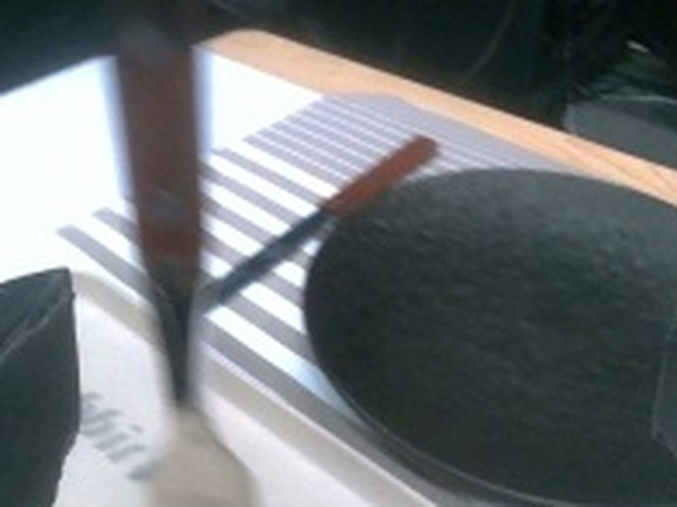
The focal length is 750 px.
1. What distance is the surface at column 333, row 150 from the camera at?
Depth: 46.7 centimeters.
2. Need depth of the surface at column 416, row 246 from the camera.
Roughly 36.6 centimeters.
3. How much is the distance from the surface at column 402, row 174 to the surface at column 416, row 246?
I'd say 8.0 centimeters.
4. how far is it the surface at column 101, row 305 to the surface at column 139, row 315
They're about 2.4 centimeters apart.
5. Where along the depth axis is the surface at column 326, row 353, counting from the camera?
Looks like 29.3 centimeters.
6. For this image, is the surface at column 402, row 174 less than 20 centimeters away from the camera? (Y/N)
N
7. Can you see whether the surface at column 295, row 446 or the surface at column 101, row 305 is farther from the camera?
The surface at column 101, row 305 is deeper.
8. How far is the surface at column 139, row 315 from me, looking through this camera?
That's 32.7 centimeters.
